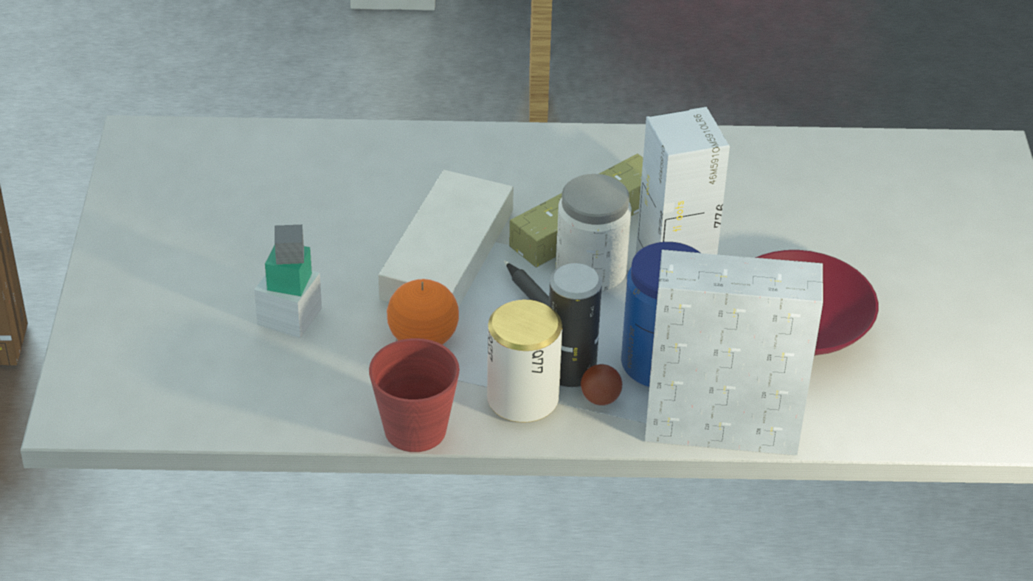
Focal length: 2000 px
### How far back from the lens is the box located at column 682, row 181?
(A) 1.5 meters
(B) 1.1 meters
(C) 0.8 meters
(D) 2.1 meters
(D) 2.1 meters

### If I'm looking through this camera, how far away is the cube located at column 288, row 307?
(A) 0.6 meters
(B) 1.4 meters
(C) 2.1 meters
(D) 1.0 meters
(C) 2.1 meters

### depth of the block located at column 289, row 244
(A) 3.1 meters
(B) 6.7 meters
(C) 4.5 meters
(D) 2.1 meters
(D) 2.1 meters

